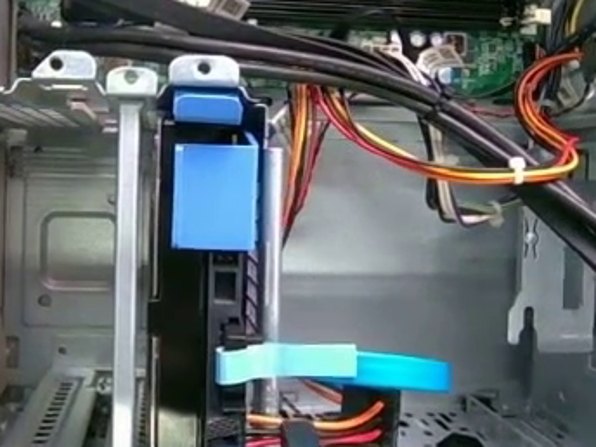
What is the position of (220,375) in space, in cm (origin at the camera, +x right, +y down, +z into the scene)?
(-1.8, 3.6, 16.3)

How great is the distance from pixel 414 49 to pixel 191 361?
0.636 ft

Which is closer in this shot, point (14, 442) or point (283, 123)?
point (14, 442)

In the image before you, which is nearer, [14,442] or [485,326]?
[14,442]

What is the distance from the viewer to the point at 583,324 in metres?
0.301

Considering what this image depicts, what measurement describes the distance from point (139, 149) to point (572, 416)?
0.240 m

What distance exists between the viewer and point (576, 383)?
315 mm

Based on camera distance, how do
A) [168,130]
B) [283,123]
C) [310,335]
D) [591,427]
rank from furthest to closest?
[310,335], [591,427], [283,123], [168,130]

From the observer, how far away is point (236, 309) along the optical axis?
177 mm

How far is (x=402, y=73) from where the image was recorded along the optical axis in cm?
26.9

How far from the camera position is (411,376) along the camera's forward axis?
181mm

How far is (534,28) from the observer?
329 mm

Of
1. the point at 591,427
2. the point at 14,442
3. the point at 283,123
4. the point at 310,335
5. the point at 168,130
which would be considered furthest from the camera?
the point at 310,335

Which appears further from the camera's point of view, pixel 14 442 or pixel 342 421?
pixel 14 442

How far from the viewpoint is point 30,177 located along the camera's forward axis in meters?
0.305

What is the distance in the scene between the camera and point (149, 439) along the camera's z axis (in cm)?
17.5

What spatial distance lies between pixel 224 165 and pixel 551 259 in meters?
0.179

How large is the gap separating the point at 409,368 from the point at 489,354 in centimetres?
19.1

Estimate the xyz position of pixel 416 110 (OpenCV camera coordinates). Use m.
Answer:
(0.044, -0.043, 0.264)

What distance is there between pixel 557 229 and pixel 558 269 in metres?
0.049

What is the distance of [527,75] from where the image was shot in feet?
1.003

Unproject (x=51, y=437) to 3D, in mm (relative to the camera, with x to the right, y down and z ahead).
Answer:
(-86, 74, 234)
